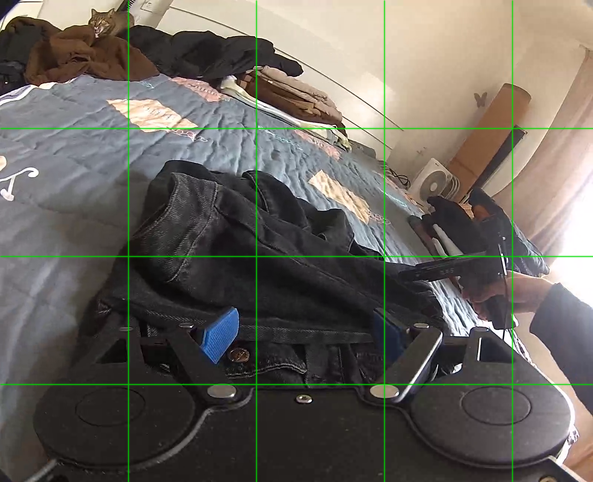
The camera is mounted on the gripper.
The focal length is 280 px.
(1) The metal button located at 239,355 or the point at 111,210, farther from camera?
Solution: The point at 111,210 lies farther out.
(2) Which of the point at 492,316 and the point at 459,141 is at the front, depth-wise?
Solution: Pretty sure it's the point at 492,316.
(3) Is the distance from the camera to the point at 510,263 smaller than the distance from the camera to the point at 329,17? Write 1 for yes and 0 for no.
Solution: 1
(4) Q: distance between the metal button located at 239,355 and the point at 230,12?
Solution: It's about 1.615 m.
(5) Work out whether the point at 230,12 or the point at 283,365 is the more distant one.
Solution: I think the point at 230,12.
